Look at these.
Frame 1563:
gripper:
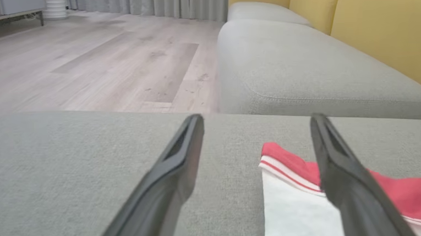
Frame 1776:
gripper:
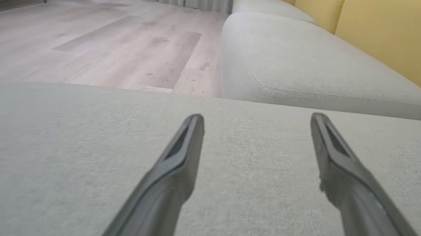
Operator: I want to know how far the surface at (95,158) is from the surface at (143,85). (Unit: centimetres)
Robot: 106
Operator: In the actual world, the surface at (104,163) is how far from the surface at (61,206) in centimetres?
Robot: 5
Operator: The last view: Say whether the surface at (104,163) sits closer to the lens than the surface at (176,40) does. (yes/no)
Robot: Yes
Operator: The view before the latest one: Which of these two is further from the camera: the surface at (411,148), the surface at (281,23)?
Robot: surface at (281,23)
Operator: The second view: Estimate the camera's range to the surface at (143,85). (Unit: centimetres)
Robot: 130
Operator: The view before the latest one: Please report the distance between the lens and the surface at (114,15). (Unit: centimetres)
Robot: 344
